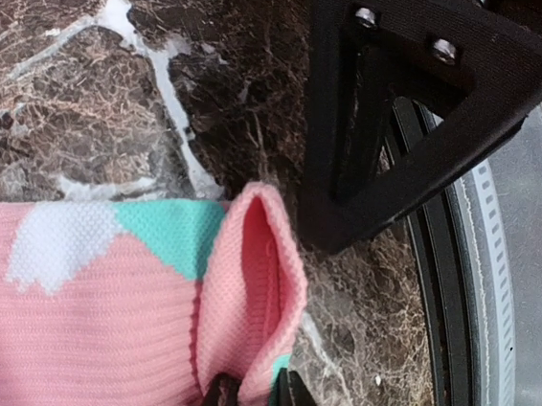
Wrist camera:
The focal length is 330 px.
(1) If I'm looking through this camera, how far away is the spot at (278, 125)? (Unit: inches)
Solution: 4.8
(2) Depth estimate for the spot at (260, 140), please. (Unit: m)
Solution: 0.118
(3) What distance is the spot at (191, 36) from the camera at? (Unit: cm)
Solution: 11.1
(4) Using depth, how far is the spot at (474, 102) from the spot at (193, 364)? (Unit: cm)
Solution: 9.5
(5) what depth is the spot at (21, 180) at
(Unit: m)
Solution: 0.075
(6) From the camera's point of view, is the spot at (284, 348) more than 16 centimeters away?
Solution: No.
